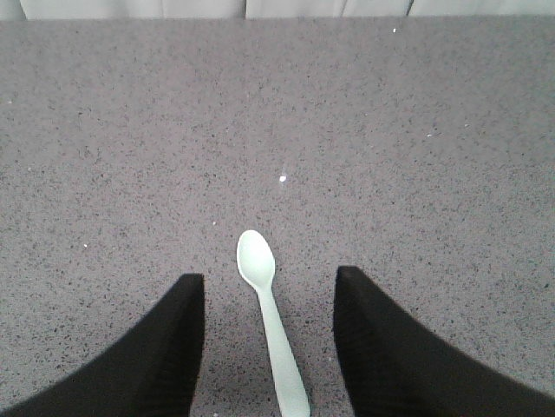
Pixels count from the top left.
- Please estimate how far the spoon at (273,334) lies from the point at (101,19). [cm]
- Around 43.9 centimeters.
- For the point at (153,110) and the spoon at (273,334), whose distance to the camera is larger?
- The point at (153,110) lies farther out.
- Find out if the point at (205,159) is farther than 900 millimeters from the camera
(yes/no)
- no
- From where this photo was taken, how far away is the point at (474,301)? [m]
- 0.371 meters.
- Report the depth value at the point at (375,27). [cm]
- I'd estimate 57.1 centimeters.
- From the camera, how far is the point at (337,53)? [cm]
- That's 53.7 centimeters.
